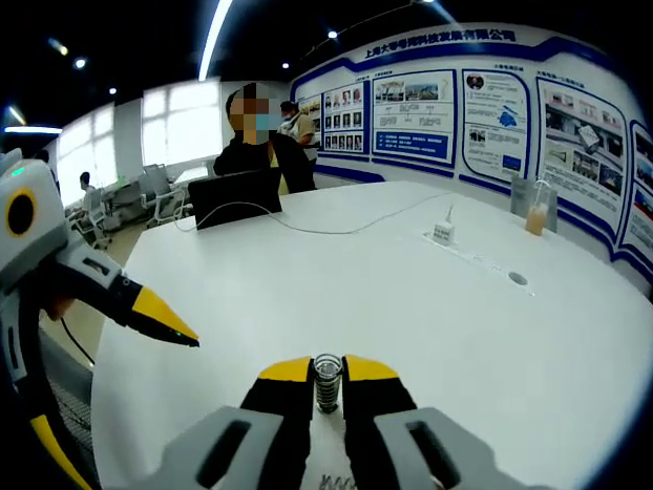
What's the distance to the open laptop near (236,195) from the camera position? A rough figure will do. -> From the lens, the open laptop near (236,195) is about 50 cm away.
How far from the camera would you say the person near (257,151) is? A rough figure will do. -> Relative to the camera, the person near (257,151) sits at a depth of 72 cm.
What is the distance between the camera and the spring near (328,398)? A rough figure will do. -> From the lens, the spring near (328,398) is about 12 cm away.
